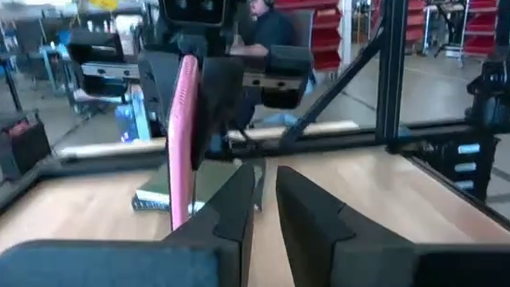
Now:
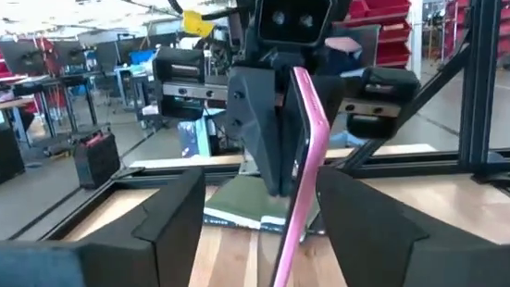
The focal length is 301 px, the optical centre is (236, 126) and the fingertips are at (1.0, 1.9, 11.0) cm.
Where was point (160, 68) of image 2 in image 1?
[77, 49]
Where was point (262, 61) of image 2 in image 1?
[171, 42]
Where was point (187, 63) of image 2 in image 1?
[104, 44]
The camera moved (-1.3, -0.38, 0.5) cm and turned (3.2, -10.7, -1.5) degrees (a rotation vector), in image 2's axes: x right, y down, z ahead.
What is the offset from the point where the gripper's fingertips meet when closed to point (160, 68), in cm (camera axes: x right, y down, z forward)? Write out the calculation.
Same point in image 1: (77, 49)
Lens distortion: small, but the parallax is too slight for a reliable depth
Depth by eye ≈ 20.9 cm
Right of the camera = (x − centre x) × depth ÷ focal length = (160 − 236) × 20.9 ÷ 301 = -5.3 cm
Down from the camera = (y − centre y) × depth ÷ focal length = (68 − 126) × 20.9 ÷ 301 = -4.0 cm
From the fingertips = (right, down, depth) − fingertips = (-5.3, -4.0, 20.9) − (1.0, 1.9, 11.0) = (-6.3, -5.9, 9.9) cm
Between the fingers? no
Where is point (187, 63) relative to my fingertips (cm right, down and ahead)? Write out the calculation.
Same point in image 1: (104, 44)
Lens distortion: small
Corrected for the turn = (104, 44) rotated by (-3.2, 10.7, 1.5) degrees = (170, 64)
Shift in x = 170 − 187 = -17 px
Pixels from centre = 170 − 236 = -66 px
Depth = (focal length × move right − pixels from centre × move ahead) ÷ shift = (301 × (-1.3) − (-66) × 0.5) ÷ (-17) = (-391.3 − (-33)) ÷ (-17) = -358.3 ÷ (-17) = 21.1 cm
Right of the camera = (x − centre x) × depth ÷ focal length = (187 − 236) × 21.1 ÷ 301 = -3.4 cm
Down from the camera = (y − centre y) × depth ÷ focal length = (63 − 126) × 21.1 ÷ 301 = -4.4 cm
From the fingertips = (right, down, depth) − fingertips = (-3.4, -4.4, 21.1) − (1.0, 1.9, 11.0) = (-4.4, -6.3, 10.1) cm
Between the fingers? no
